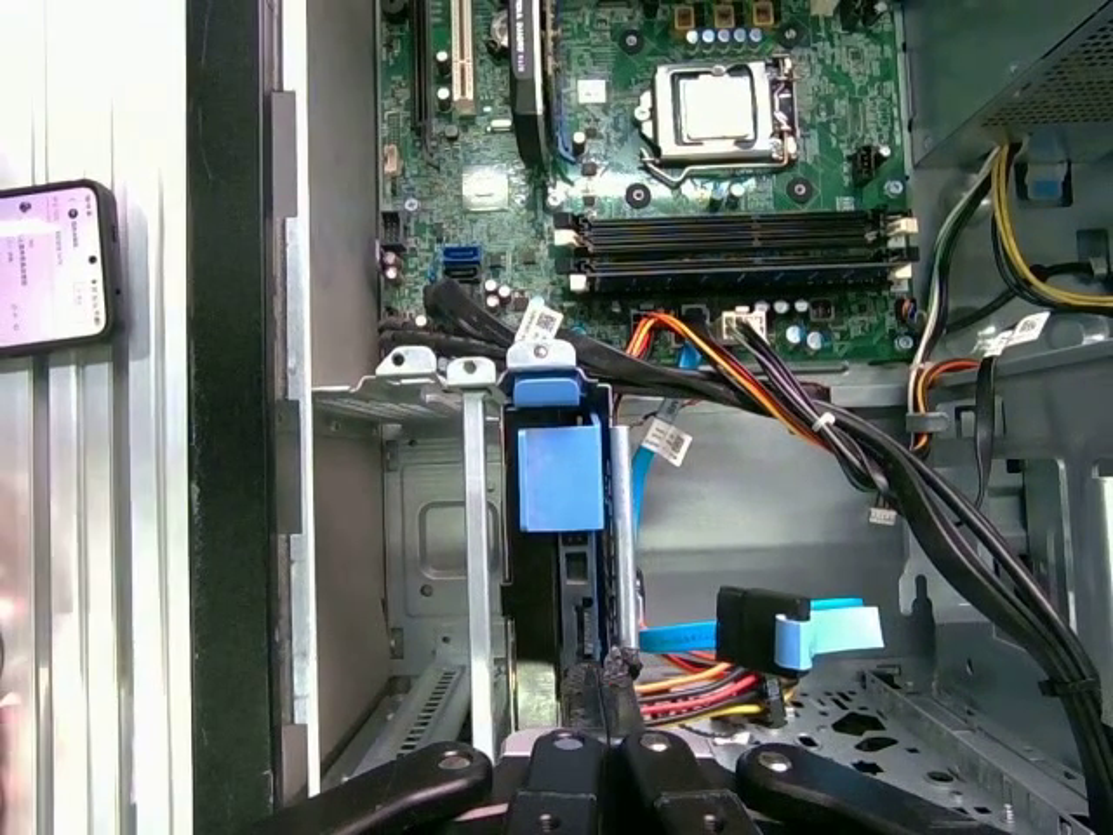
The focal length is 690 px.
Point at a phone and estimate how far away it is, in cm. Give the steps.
Position in the image: (59, 233)
Edges: (59, 183), (59, 347)
Span in the image = 347 - 183 = 164 px
Physical span ~ 7.9 cm
Depth = focal length * physical span / span in the image = 690 * 7.9 / 164 = 33.2 cm
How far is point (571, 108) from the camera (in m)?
0.322
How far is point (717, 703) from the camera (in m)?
0.176
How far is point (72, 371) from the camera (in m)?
0.337
